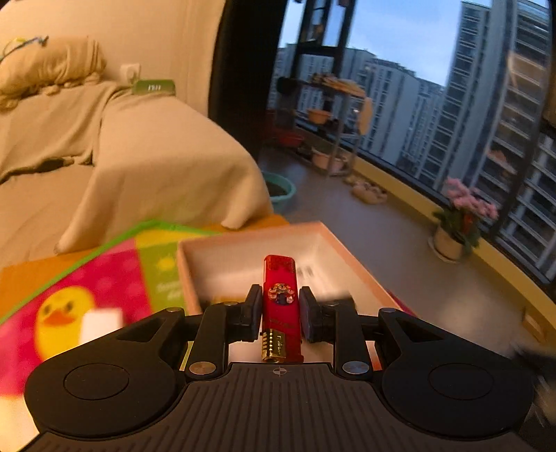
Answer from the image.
(1) In this image, which is closer: point [368, 255] or point [322, 118]?
Solution: Should be point [368, 255].
(2) Between point [260, 184] and point [395, 281], what's closest to the camera?
Solution: Pretty sure it's point [260, 184].
(3) Is point [185, 138] out past 16 cm from the camera? Yes or no?
Solution: yes
(4) What is the direct line distance between point [66, 305] and point [395, 281] (centimeters)? A rough figure will do.
Solution: Estimated: 133 cm.
(5) Compute the depth of point [89, 236] in camera coordinates. (Unit: centimeters) A rough figure will do.
Solution: It's about 31 cm away.
